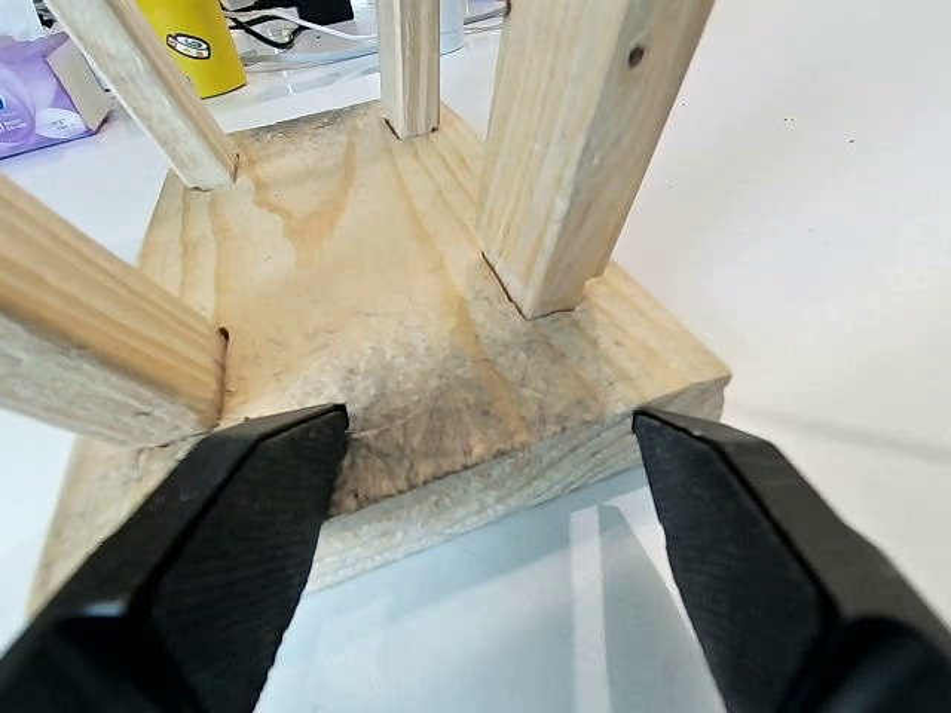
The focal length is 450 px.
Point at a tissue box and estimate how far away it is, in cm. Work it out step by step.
Position in the image: (54, 103)
Edges: (45, 37), (56, 142)
Apparent size = sqrt((56 - 45)^2 + (142 - 37)^2) = 106 px
Real size ≈ 7.9 cm
Distance from the camera = focal length * real size / apparent size = 450 * 7.9 / 106 = 33.5 cm
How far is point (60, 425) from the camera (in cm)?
8.9
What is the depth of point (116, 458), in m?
0.10
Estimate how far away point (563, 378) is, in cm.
10.3
